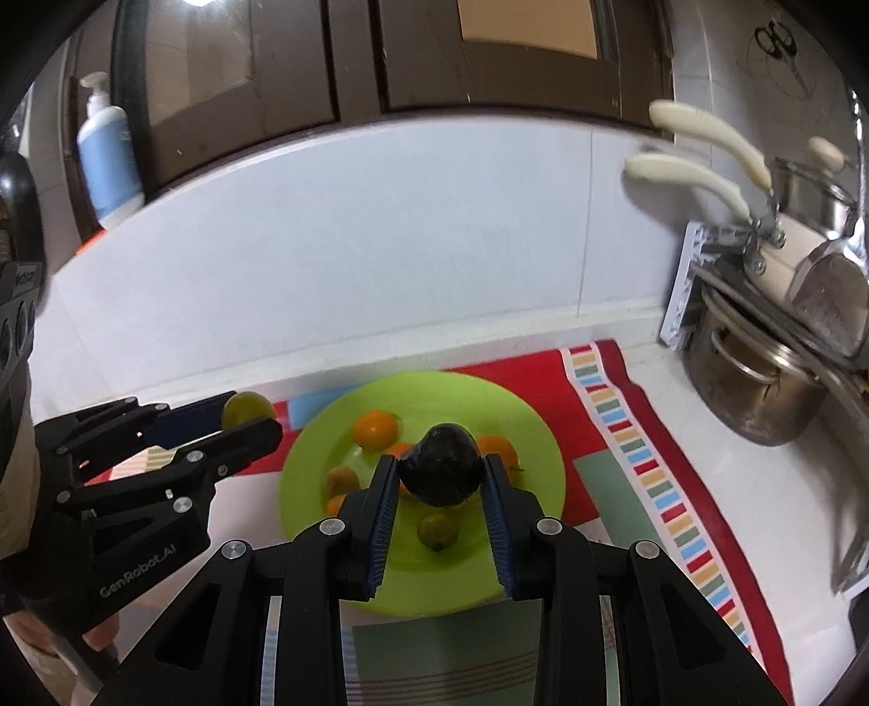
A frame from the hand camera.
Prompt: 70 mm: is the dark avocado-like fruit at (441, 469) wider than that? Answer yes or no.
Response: No.

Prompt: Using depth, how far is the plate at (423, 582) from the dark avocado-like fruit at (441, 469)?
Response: 12.4 cm.

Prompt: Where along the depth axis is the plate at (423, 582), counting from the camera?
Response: 17.9 cm.

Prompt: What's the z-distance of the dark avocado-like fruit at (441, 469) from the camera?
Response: 10.4 cm.

